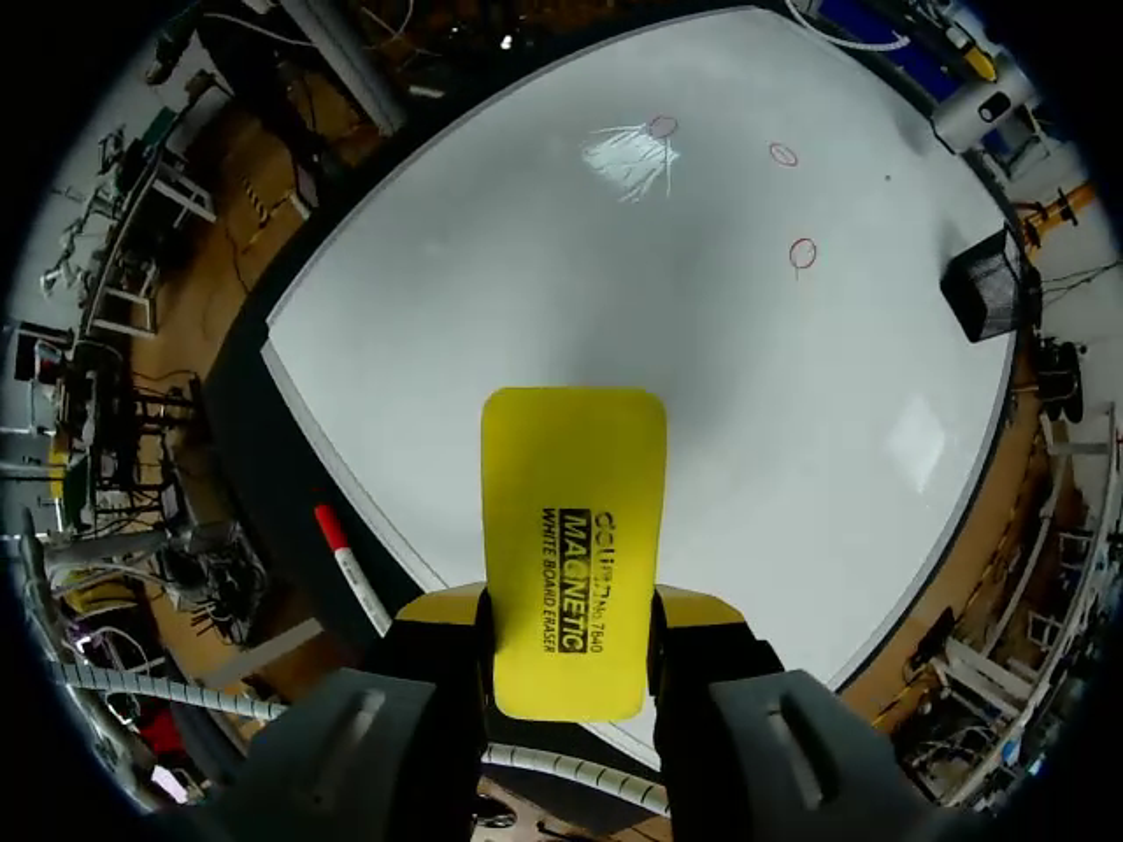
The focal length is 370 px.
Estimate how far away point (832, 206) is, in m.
0.208
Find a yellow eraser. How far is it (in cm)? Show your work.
Position in the image: (574, 456)
Opposite edges: (486, 554), (655, 554)
Apparent size = 655 − 486 = 169 px
Physical size ≈ 4.7 cm
Depth = focal length × physical size / apparent size = 370 × 4.7 / 169 = 10.3 cm
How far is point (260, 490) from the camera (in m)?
0.250
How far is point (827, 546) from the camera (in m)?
0.201
